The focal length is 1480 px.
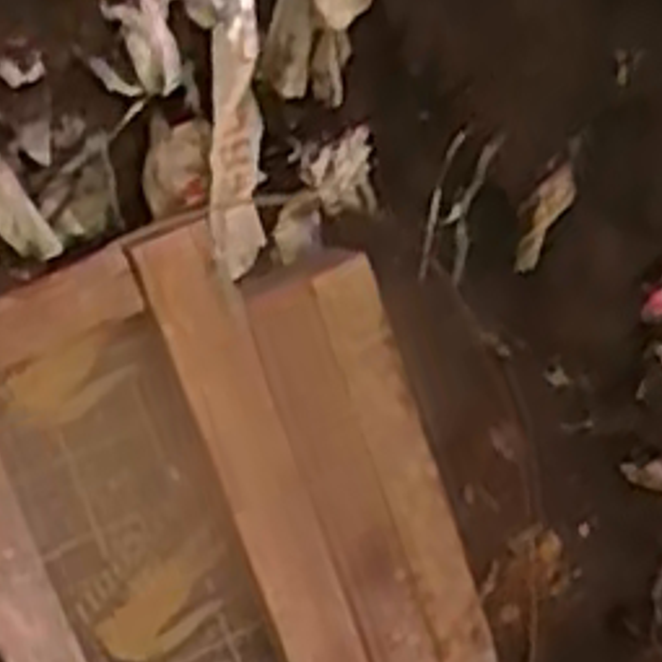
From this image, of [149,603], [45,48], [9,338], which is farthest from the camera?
[149,603]

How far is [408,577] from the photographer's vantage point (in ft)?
3.208

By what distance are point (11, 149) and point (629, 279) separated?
39.0cm

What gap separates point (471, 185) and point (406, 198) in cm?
4.3

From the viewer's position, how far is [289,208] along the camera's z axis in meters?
0.944

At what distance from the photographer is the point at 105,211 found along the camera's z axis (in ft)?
2.892

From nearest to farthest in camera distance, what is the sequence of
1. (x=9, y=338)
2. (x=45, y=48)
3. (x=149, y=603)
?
(x=45, y=48), (x=9, y=338), (x=149, y=603)

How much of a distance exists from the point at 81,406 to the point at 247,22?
0.850 ft

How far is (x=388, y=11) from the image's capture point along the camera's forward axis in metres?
0.856

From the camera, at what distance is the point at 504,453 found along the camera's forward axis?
1.019 metres

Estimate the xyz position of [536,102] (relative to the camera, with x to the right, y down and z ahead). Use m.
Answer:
(0.124, -0.138, 0.891)

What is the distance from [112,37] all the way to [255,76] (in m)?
0.099

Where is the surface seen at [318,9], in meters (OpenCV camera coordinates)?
(-0.007, -0.183, 0.843)

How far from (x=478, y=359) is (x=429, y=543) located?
127 mm

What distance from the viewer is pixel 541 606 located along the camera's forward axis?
1072mm

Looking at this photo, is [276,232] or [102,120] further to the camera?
[276,232]

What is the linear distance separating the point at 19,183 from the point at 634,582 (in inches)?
21.29

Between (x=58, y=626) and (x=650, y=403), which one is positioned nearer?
(x=58, y=626)

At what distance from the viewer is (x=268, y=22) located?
2.776 feet

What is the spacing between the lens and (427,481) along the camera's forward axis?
98.1 cm

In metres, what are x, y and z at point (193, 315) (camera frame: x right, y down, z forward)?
(-0.082, -0.009, 0.891)

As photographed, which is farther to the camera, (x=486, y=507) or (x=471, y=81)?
(x=486, y=507)

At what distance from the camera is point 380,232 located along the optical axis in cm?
96.1
